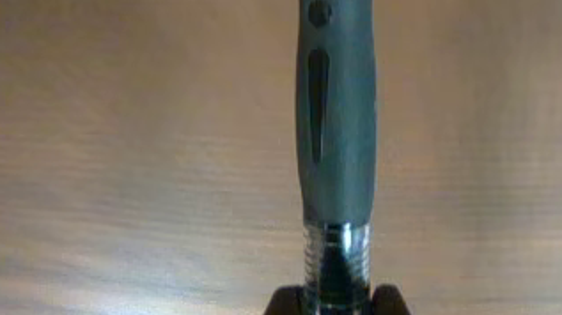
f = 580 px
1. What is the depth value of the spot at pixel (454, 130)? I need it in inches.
6.1 in or so.
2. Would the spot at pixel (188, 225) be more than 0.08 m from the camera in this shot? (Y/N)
Y.
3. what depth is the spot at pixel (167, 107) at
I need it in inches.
The camera is 6.6 in from the spot at pixel (167, 107).
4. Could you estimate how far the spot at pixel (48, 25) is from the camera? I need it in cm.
About 17.0 cm from the camera.
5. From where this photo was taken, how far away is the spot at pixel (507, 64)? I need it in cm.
14.7 cm from the camera.
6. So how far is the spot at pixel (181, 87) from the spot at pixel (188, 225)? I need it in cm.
4.1 cm
